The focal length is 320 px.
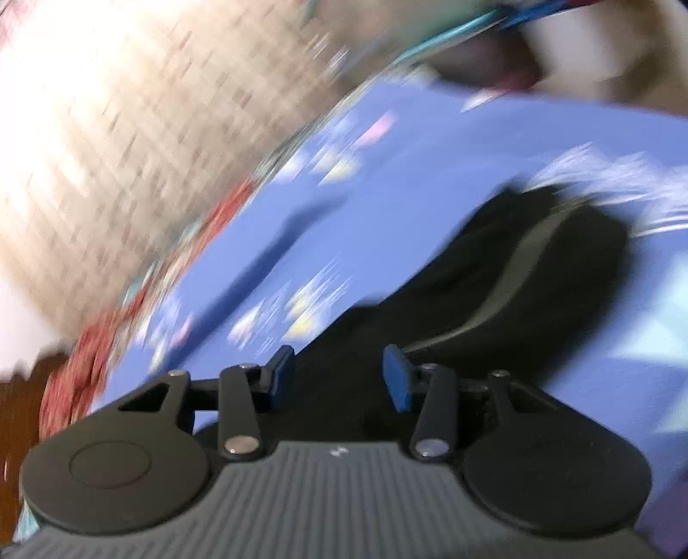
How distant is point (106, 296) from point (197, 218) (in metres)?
0.655

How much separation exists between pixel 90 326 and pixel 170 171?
2.613ft

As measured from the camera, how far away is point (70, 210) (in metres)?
1.083

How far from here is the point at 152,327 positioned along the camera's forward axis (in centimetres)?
68.2

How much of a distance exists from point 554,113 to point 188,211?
53.51 inches

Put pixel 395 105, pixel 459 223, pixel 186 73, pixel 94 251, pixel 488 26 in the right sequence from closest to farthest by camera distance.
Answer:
pixel 459 223 → pixel 488 26 → pixel 395 105 → pixel 186 73 → pixel 94 251

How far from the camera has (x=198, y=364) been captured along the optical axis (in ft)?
1.770

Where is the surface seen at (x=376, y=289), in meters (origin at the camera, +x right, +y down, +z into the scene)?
(0.031, 0.009, 0.305)

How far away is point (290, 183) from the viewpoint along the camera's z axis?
0.632 metres

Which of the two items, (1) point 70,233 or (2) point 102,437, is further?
(1) point 70,233

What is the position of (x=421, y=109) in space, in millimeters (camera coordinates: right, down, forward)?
(137, -298, 500)

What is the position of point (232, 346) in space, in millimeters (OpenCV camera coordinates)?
(-172, 105, 473)

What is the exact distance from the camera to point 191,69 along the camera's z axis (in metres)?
1.007

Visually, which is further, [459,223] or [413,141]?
[413,141]

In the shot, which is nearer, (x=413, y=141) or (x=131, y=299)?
(x=413, y=141)

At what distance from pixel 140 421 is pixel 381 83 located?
72.9 centimetres

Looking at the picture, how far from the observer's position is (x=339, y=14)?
0.777 m

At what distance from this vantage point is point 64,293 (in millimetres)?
1218

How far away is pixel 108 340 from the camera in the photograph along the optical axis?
0.903 metres

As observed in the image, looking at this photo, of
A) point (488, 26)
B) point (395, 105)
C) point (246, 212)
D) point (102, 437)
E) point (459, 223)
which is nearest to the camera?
point (102, 437)

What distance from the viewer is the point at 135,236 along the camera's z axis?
4.011ft

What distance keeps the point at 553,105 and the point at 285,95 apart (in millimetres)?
1144

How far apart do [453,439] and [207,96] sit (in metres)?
1.410
